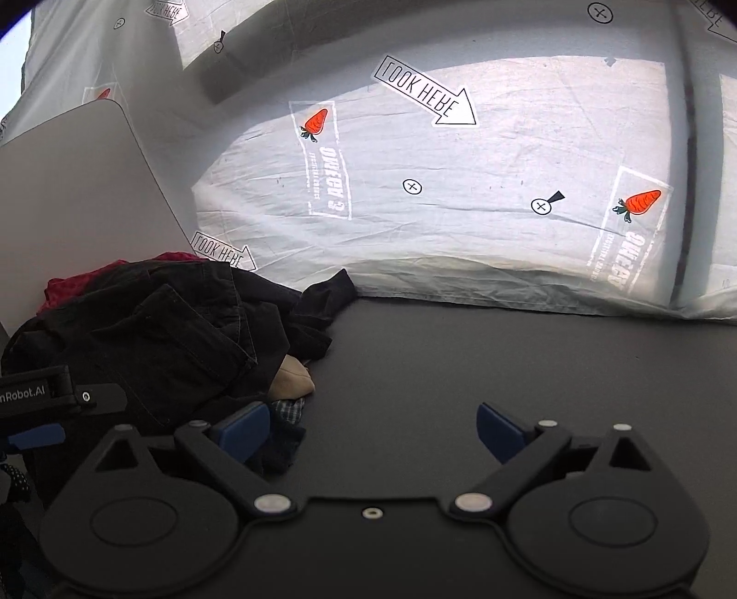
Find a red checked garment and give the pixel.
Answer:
(65, 288)

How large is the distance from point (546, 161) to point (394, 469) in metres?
0.41

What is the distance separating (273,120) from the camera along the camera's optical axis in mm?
479

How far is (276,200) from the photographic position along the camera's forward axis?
585mm

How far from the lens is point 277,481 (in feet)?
1.17

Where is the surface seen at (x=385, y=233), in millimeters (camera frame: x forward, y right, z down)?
(569, 16, -145)

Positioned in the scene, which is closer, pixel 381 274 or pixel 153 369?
pixel 153 369

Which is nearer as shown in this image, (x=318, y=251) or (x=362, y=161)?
(x=362, y=161)

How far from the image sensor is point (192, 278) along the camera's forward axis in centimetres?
37.0

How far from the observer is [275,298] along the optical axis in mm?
448

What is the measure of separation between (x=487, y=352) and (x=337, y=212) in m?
0.34

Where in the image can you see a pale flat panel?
(78, 184)

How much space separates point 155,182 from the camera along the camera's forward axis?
0.51 m

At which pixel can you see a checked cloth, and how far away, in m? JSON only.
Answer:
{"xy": [288, 410], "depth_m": 0.428}

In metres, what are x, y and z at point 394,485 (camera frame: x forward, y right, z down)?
(0.323, 0.019, 0.170)

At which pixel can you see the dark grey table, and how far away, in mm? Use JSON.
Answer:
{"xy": [438, 369], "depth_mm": 442}

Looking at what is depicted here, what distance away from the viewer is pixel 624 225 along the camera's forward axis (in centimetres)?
35.5

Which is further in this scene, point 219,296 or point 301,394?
point 301,394

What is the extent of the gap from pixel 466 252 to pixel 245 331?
1.160ft

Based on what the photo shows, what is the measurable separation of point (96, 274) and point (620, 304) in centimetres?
76.2

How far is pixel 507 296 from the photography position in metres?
0.50
